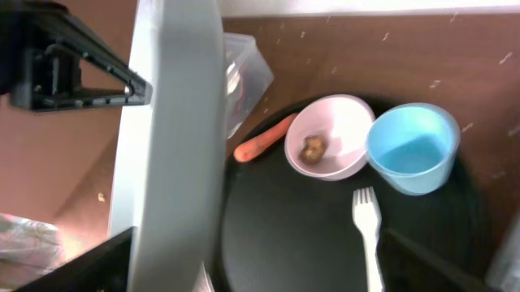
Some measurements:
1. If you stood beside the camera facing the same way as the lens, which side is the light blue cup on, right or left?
Right
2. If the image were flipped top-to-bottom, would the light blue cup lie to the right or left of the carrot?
Right
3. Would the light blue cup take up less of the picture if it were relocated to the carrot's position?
Yes
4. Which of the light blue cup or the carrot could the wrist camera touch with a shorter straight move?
The light blue cup
